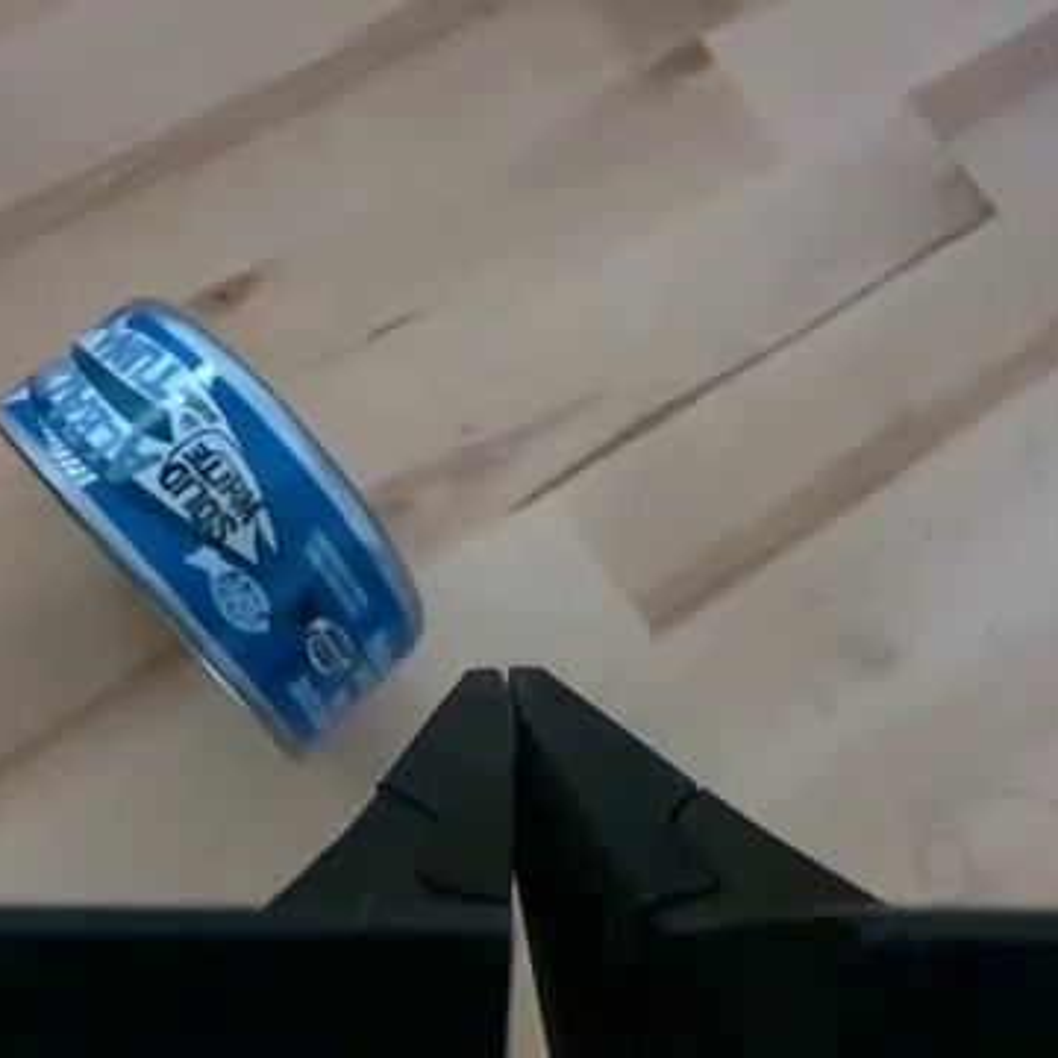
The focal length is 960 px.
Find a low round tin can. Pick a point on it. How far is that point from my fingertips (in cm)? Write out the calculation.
Where the fingertips would meet: pixel (511, 704), depth ~ 11.0 cm
Low round tin can: pixel (189, 471), depth ~ 13.9 cm
Ahead = object depth - fingertip depth = 13.9 - 11.0 = 2.9 cm
Right of the fingertips ~ -4.4 cm
Down from the fingertips ~ -2.9 cm
Total distance = sqrt(ahead**2 + right**2 + down**2) = sqrt(2.9**2 + (-4.4)**2 + (-2.9)**2) = 6.0 cm
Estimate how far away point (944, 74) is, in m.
0.272
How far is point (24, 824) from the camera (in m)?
0.203
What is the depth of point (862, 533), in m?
0.238
